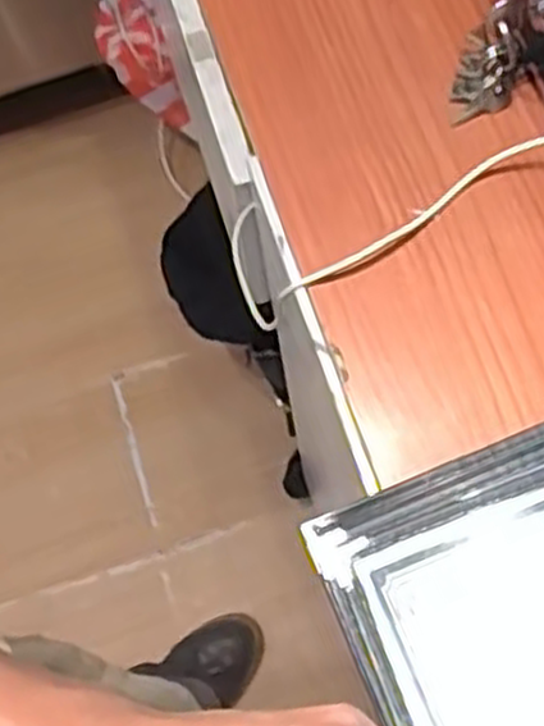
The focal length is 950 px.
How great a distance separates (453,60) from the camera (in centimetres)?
49.4

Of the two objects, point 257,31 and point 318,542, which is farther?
point 257,31

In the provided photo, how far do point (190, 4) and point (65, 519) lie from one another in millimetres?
892

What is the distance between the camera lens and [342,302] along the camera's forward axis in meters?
0.457

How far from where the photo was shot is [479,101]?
1.591 ft

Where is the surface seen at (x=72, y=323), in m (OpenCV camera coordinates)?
(-0.310, -0.062, 1.486)

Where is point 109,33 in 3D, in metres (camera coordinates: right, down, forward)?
(-0.197, -0.398, 1.164)

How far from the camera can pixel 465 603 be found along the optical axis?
0.389m

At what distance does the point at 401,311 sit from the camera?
0.450 metres

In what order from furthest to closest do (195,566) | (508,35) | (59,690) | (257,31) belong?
1. (195,566)
2. (257,31)
3. (508,35)
4. (59,690)

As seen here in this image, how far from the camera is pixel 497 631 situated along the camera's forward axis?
1.251 feet

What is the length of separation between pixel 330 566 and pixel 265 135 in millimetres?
239

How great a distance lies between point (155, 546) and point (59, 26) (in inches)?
30.00

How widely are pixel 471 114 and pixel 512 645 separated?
0.858ft

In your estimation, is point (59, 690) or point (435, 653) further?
point (435, 653)

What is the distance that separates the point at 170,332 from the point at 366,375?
3.364 ft

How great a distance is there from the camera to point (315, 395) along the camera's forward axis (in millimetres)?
1165

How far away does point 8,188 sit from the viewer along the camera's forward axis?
61.85 inches

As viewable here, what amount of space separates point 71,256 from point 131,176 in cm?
16.1

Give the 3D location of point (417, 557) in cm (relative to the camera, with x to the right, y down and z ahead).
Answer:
(6.2, 8.2, 40.1)

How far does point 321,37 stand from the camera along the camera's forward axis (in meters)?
0.513

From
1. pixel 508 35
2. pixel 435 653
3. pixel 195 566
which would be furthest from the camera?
pixel 195 566
